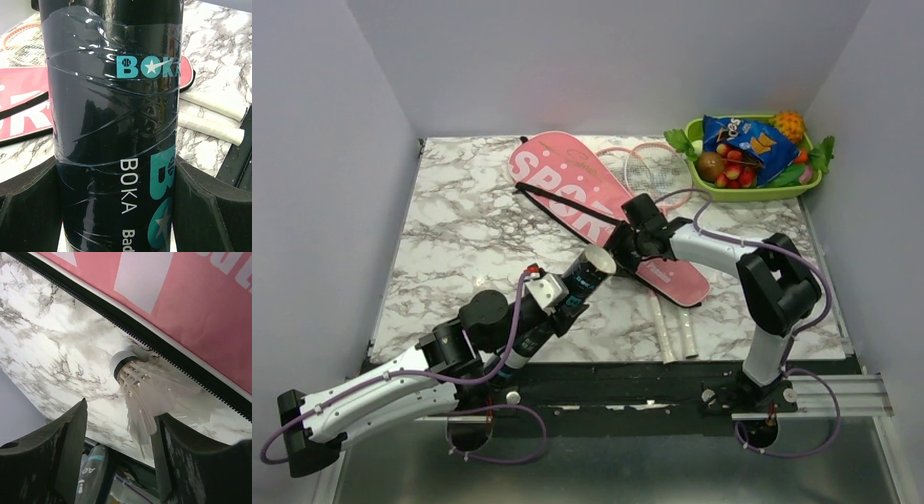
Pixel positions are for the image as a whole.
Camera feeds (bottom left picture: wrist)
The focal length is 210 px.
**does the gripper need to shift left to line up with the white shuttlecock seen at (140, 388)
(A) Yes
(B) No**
(B) No

